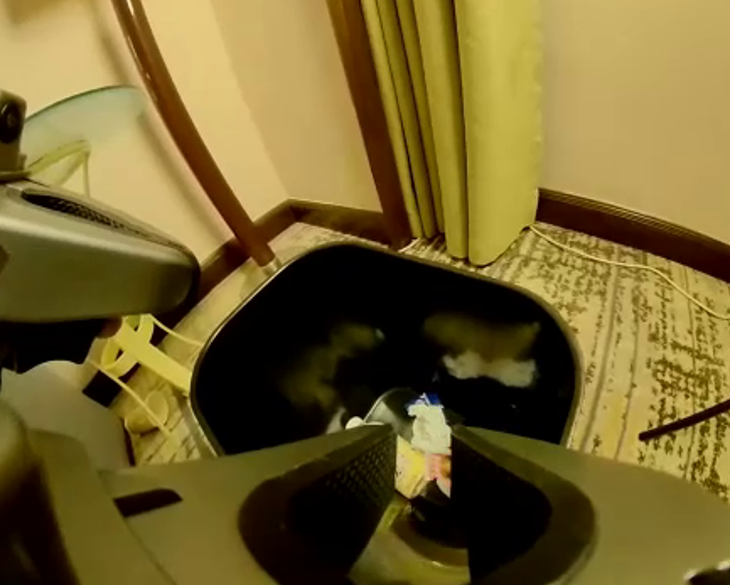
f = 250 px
What's the camera's distance to the bin @ (275, 319)? Reply in plain English.
About 11.1 inches from the camera.
How far away from the viewer does the spot at pixel (235, 279) sit? Reply in plain English.
Approximately 37.6 inches.
What is the true 3D distance from the bin @ (275, 319) to the spot at pixel (447, 189)? Reply in plain English.
They're about 17.1 inches apart.
Which has the larger depth value, the spot at pixel (447, 189) or the spot at pixel (284, 95)? Reply in plain English.
The spot at pixel (284, 95), I'd say.
The spot at pixel (284, 95) to the spot at pixel (235, 279), how far? Reply in plain English.
~25.3 inches
Give the depth of the spot at pixel (538, 115) relative to the camera. Reply in plain English.
16.2 inches from the camera.
camera-to-spot at pixel (240, 189) minus camera-to-spot at pixel (408, 186)? Reply in plain English.
Depth difference is 11.8 inches.
